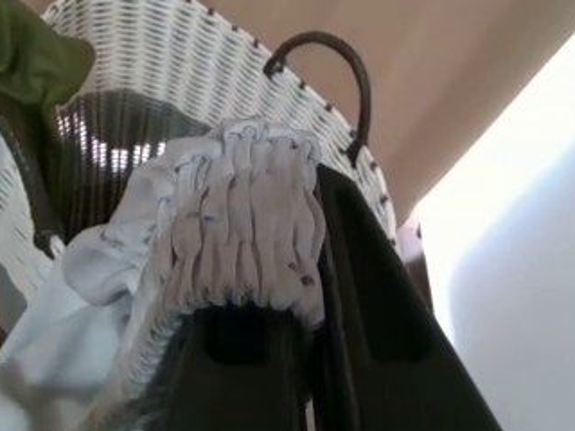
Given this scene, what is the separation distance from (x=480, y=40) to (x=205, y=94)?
43.7 cm

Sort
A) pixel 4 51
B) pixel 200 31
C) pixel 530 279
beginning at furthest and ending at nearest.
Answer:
pixel 530 279, pixel 200 31, pixel 4 51

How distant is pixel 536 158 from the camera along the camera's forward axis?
0.845 meters

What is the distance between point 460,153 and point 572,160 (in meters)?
0.229

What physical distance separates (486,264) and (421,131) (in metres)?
0.242

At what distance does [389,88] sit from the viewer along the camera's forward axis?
92.2 cm

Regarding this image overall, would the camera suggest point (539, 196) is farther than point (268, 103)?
Yes

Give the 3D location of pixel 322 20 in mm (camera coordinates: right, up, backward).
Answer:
(48, 277, -832)

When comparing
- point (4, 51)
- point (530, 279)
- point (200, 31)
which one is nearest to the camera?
point (4, 51)

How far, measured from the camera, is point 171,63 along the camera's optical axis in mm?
652

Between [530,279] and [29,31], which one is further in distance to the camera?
[530,279]

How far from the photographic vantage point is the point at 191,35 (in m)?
0.618

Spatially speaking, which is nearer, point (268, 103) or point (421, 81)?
point (268, 103)

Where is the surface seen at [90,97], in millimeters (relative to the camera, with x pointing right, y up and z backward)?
(-233, 139, -675)

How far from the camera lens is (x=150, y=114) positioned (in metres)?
0.694

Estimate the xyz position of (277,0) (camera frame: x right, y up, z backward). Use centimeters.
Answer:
(-1.5, 29.8, -80.7)

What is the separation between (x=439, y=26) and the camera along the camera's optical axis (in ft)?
2.777

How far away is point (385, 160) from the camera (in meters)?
1.048

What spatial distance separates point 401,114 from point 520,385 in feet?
1.434

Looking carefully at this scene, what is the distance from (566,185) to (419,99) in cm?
25.9

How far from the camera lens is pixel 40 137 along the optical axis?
432 millimetres

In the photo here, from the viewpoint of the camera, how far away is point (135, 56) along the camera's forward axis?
661 mm

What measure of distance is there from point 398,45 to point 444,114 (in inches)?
5.98
